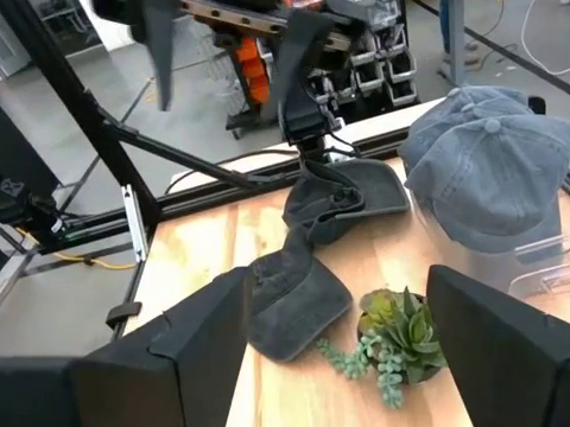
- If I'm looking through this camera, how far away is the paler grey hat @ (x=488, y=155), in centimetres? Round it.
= 44
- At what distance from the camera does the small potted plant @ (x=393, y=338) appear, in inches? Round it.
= 15
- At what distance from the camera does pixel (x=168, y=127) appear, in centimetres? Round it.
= 352
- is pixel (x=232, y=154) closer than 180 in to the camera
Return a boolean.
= true
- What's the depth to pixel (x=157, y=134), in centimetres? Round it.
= 347
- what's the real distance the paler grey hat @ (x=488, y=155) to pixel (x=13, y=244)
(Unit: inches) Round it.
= 117
